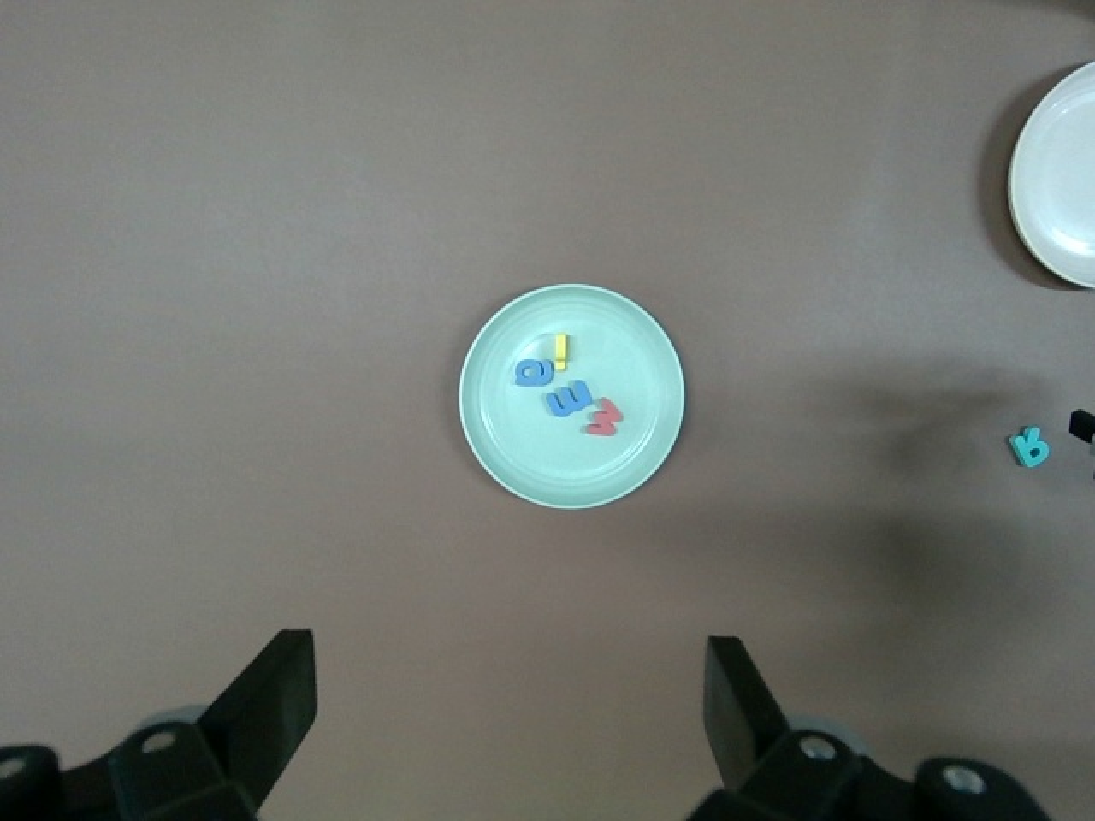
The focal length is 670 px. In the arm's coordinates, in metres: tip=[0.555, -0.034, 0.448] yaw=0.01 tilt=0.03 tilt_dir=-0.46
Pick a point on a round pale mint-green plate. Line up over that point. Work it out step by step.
Round pale mint-green plate: pixel (541, 457)
Spot straight below the gripper: (529, 436)
Error right in the image ≈ 0.011 m
Error up in the image ≈ -0.020 m
Image right, in the arm's axes = (cos(yaw), sin(yaw)) = (cos(0.01), sin(0.01)) = (1.000, 0.010)
Image up, in the arm's axes = (-sin(yaw), cos(yaw)) = (-0.010, 1.000)
Move = error right × image right + error up × image up = 0.011 × (1.000, 0.010) + (-0.020) × (-0.010, 1.000) = (0.011, -0.020) m
Goal = tip + move = (0.555, -0.034) + (0.011, -0.020) = (0.566, -0.054) m
Distance to move = √(0.011² + (-0.020)²) = 0.023 m
Lined up before moving (within 0.02 m)? 0.023 ≥ 0.02, so no
